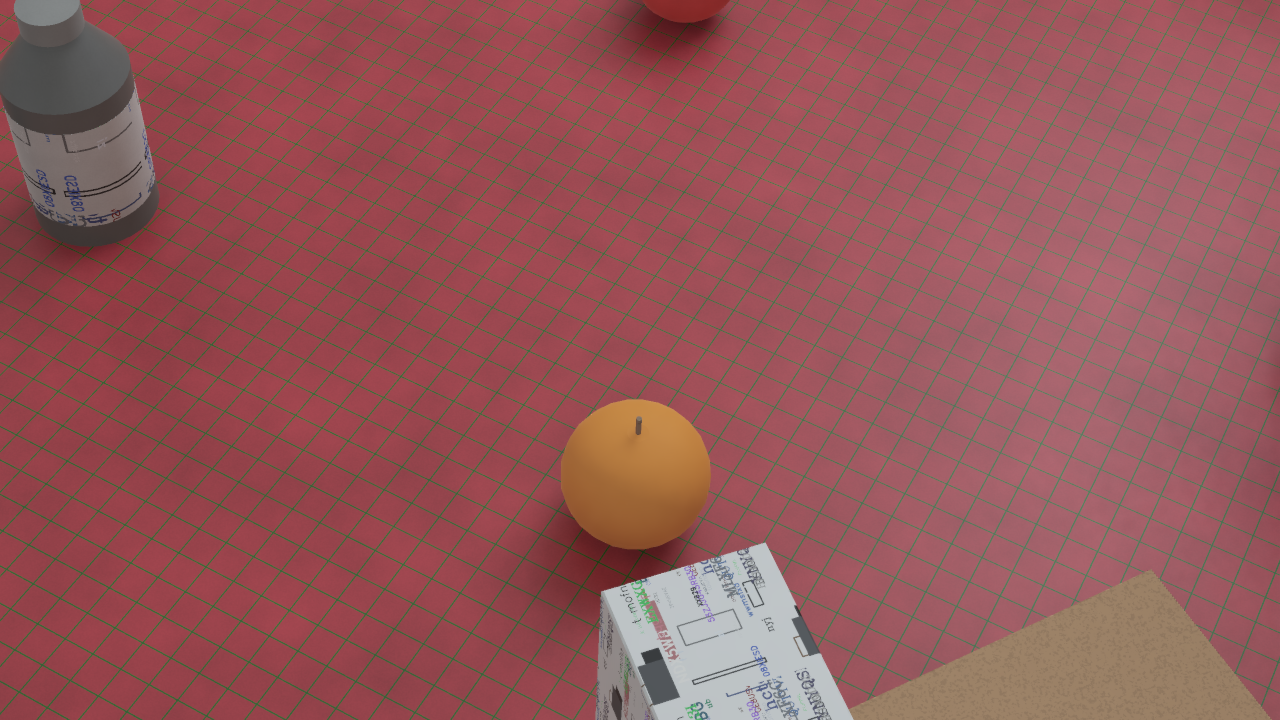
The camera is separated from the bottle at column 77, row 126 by 0.92 metres.
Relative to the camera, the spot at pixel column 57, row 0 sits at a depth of 0.90 metres.
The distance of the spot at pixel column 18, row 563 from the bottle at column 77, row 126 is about 0.21 metres.
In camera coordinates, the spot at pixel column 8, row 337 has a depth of 0.94 metres.
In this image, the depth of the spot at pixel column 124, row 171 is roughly 0.96 metres.
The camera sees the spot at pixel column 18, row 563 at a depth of 0.86 metres.
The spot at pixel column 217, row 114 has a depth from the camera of 1.05 metres.
